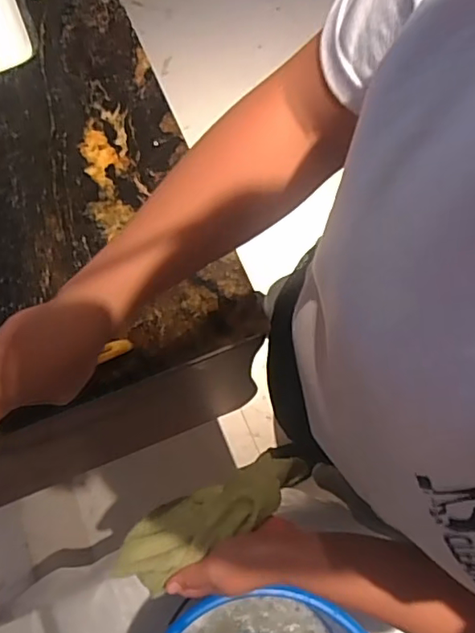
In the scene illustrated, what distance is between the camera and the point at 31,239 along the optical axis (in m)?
0.514

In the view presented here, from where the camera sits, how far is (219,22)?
1556mm

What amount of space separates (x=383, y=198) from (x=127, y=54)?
1.478 ft

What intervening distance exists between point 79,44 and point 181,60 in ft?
3.390

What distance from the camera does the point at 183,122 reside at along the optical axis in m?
1.496

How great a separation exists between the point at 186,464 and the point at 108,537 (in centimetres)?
23.6

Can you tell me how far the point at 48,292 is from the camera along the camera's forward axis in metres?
0.500

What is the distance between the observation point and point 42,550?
118.6cm

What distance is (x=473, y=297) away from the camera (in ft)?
0.664

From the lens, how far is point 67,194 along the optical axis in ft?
1.730

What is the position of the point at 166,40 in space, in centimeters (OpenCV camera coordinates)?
(-20.1, -76.0, 152.7)

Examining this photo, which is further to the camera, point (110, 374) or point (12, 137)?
point (12, 137)

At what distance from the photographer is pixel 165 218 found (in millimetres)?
359

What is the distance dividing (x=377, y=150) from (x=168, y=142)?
35.5 cm

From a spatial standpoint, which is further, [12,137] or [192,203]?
[12,137]

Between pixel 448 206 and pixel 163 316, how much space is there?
0.322m

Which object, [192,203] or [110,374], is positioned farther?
[110,374]

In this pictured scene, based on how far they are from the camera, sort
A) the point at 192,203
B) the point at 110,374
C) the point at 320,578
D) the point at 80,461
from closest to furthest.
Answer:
the point at 192,203 < the point at 320,578 < the point at 110,374 < the point at 80,461

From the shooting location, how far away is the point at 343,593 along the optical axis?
0.411 m

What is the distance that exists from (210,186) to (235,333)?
6.68 inches

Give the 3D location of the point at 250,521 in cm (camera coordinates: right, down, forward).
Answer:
(0.9, 17.7, 47.0)

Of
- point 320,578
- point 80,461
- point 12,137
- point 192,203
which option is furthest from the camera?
point 80,461

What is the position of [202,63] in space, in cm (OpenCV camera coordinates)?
(-10.4, -69.8, 153.2)
